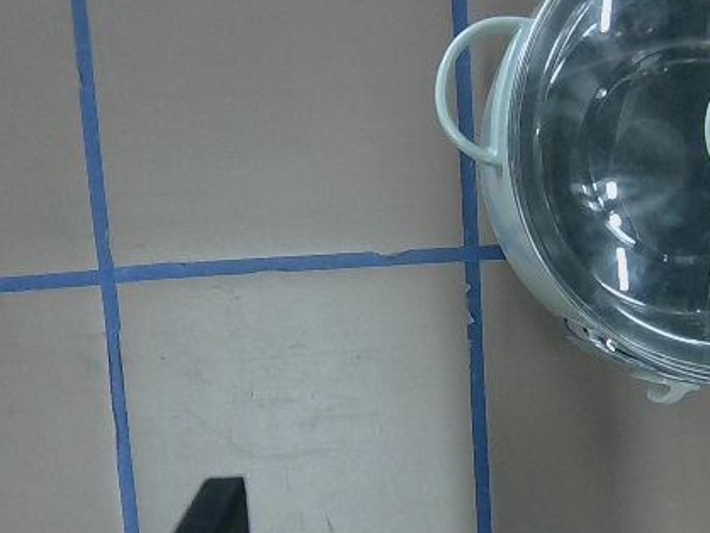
Please tell me the depth of the lid at <671, 189> as seen from the camera. [cm]
Answer:
43
how far away is the spot at <357, 60> from the camera in this shot
[cm]
Answer:
52
Is the spot at <705, 55> farther from the camera than the spot at <182, 328>, or is it the other way around?
Answer:
spot at <182, 328>
what depth is the spot at <0, 394> at
[cm]
Answer:
55
I need to know: is the spot at <383, 302> over 120 centimetres from the camera? True or false?
Answer:
false
Tell me the distance between the camera and the spot at <213, 168>. [cm]
Answer:
53
